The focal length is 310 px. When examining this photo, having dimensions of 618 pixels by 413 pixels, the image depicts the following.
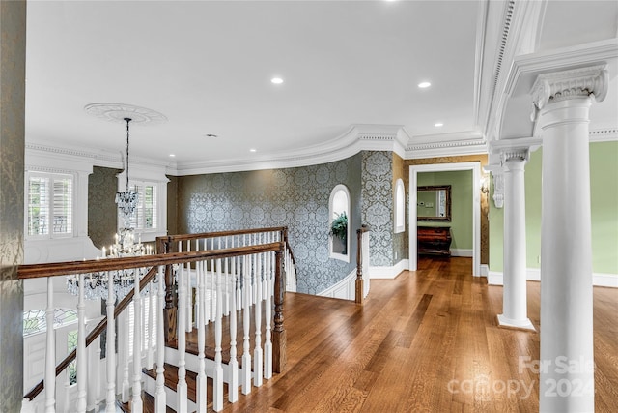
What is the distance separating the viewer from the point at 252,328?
3.41m

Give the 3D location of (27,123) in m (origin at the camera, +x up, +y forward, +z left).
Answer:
(1.34, 5.00, 4.54)

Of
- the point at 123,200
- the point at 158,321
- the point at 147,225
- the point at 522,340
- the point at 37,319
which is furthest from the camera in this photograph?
the point at 147,225

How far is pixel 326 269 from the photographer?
6.52 m

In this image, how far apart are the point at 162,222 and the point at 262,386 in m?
7.42

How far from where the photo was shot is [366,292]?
452cm

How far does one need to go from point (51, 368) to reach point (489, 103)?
425cm

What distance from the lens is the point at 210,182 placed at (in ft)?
28.8

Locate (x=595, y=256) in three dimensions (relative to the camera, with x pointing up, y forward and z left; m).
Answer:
(-0.83, 5.11, -4.72)

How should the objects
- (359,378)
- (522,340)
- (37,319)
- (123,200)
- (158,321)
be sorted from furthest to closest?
(37,319) > (123,200) > (522,340) > (359,378) > (158,321)

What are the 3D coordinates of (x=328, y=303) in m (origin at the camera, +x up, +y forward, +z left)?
(-1.35, 4.32, -0.28)

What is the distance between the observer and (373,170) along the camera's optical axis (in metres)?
5.55

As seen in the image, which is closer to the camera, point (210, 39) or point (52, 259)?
point (210, 39)

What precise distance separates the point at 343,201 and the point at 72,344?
21.4ft

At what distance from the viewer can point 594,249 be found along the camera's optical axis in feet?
16.9

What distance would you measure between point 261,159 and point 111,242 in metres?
4.04

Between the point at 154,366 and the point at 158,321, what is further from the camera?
the point at 154,366

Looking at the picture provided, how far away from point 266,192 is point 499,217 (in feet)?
16.6

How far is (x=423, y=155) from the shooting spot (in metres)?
6.28

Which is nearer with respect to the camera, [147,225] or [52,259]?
[52,259]

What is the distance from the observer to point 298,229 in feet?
23.4

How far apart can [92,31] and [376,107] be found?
3229 mm

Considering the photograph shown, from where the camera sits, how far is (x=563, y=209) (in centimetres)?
163
